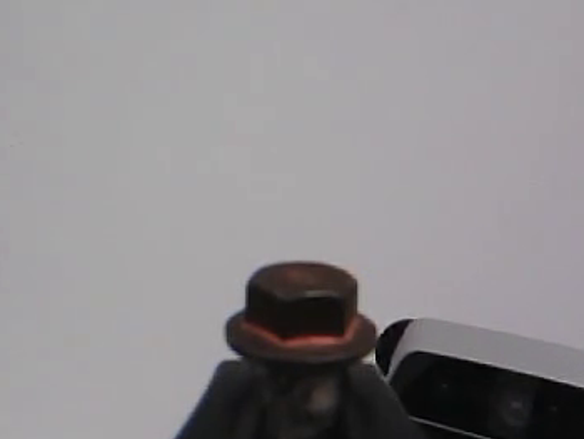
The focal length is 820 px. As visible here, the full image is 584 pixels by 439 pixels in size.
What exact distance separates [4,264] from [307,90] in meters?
0.300

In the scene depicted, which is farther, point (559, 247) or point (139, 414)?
point (139, 414)

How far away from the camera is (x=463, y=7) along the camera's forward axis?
583 mm

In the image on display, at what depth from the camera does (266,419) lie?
103 mm

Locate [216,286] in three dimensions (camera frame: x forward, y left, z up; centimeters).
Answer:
(66.6, 6.1, -5.4)

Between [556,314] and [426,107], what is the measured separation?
179 mm

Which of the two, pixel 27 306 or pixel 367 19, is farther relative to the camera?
pixel 27 306

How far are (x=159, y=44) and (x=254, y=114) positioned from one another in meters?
0.093

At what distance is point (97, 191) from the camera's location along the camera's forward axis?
0.668 m

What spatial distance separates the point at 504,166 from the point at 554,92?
62 mm

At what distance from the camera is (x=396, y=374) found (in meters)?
0.239

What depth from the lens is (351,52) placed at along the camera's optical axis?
1.988 feet

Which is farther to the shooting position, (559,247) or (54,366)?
(54,366)

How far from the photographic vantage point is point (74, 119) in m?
0.661

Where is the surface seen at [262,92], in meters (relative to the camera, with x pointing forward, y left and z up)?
(0.628, 0.022, 0.097)

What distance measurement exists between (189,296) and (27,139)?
0.606ft

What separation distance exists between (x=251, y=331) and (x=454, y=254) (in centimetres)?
52.9

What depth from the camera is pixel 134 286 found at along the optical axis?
2.227 ft

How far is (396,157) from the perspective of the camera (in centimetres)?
61.7

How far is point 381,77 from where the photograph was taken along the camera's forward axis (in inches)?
23.83

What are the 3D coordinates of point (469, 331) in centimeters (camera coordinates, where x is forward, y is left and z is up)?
(23.6, -5.0, -3.2)
